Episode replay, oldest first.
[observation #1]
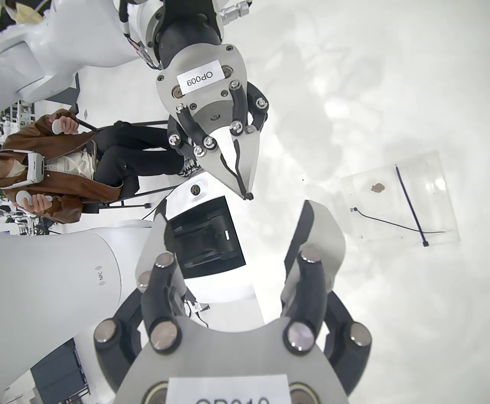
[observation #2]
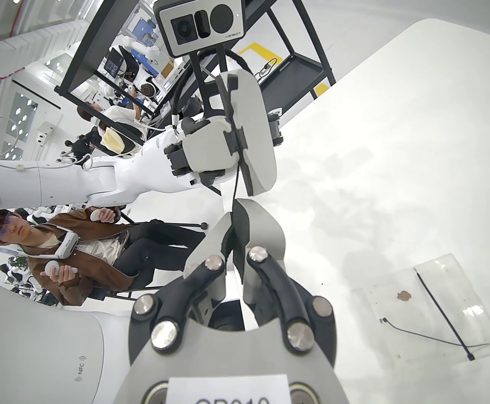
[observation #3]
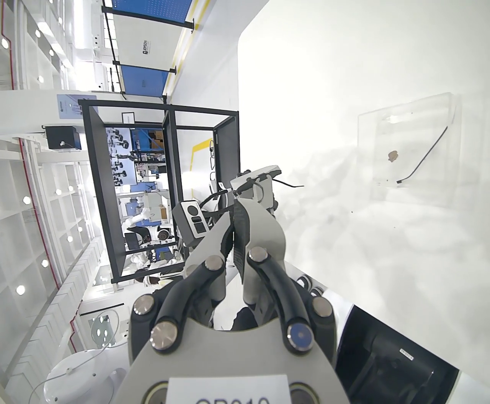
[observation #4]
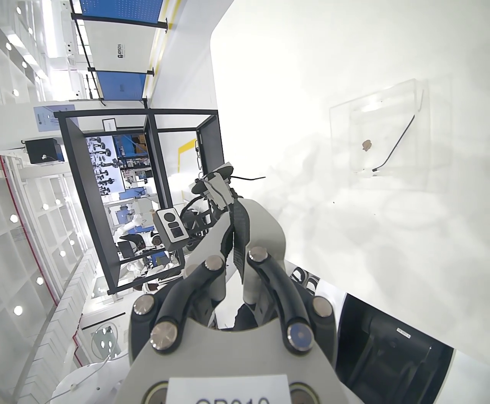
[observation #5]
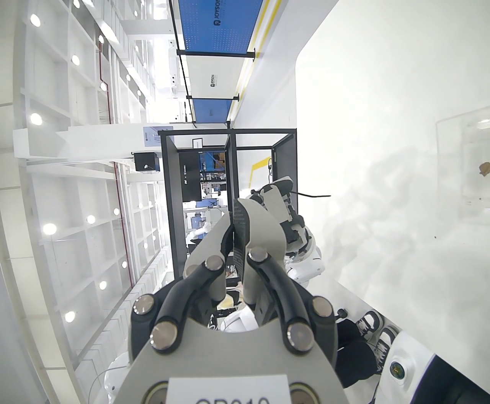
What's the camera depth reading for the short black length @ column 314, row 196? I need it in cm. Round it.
50

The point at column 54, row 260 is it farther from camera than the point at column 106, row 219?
No

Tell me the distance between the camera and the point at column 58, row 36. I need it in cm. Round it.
255

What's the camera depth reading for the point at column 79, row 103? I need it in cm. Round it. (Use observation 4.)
329

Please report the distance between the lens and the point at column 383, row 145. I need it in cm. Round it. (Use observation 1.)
22

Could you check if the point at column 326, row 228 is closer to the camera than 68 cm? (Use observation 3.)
Yes

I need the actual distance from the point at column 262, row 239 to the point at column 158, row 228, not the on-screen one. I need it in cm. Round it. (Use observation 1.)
26

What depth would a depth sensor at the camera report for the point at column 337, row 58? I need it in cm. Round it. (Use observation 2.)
122

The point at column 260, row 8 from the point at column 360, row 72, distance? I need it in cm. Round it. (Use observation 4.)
28

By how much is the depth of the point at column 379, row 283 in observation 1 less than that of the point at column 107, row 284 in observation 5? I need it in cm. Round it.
332

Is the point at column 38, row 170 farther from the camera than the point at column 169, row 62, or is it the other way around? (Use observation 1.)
point at column 38, row 170

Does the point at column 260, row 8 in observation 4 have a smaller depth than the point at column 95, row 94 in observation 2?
Yes

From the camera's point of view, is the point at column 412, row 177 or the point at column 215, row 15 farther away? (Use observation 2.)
point at column 412, row 177

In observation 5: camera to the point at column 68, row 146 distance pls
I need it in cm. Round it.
260

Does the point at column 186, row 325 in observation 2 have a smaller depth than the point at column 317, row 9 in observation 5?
Yes

